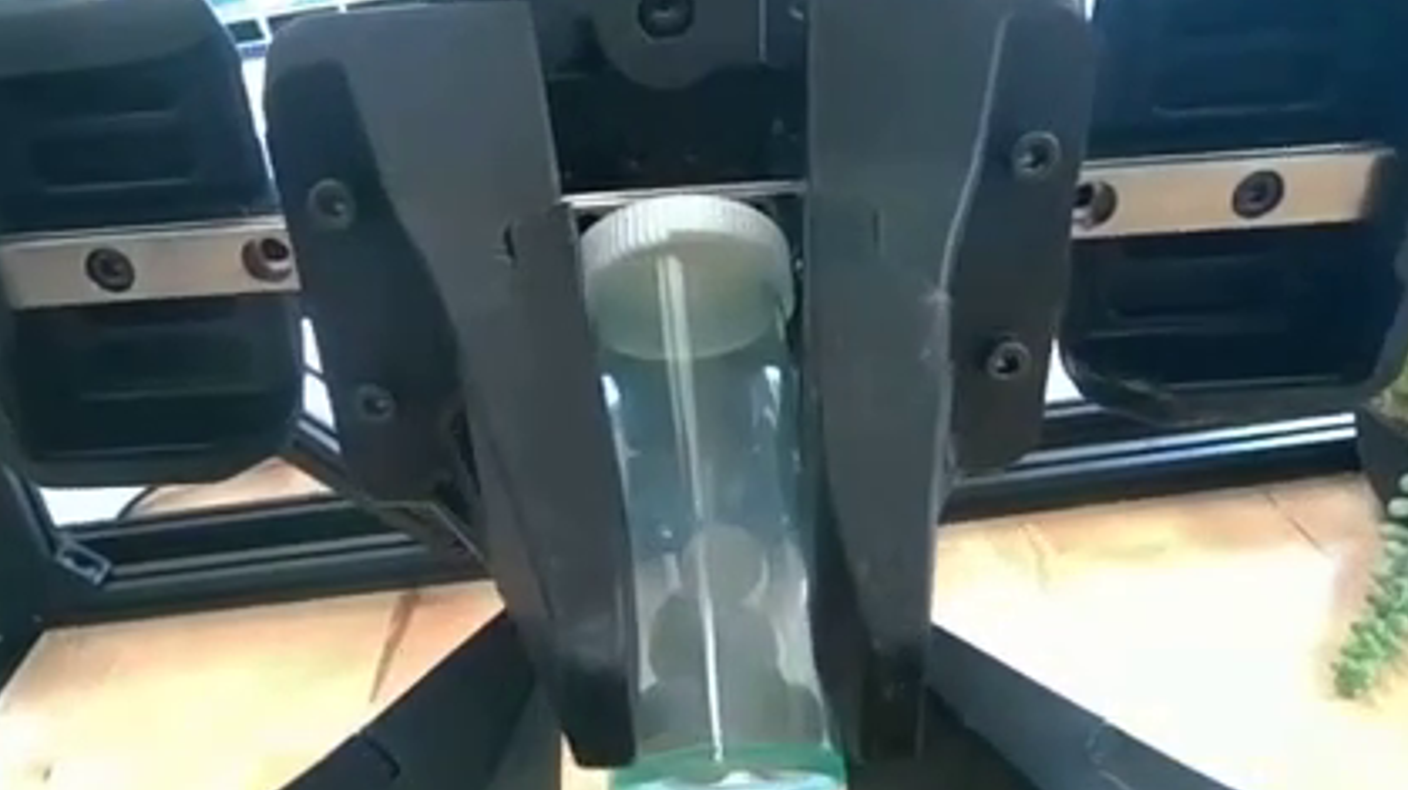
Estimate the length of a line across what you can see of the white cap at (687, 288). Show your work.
Real span ≈ 1.6 cm
Edges: (687, 196), (687, 351)
Apparent span = 351 - 196 = 155 px
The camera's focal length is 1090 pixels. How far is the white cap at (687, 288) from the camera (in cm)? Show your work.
Depth = focal length × real span / apparent span = 1090 × 1.6 / 155 = 11.3 cm
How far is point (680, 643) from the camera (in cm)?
9.1
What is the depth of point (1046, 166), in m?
0.11
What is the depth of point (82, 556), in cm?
54.1
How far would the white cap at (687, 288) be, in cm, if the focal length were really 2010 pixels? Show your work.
Depth = focal length × real span / apparent span = 2010 × 1.6 / 155 = 20.7 cm
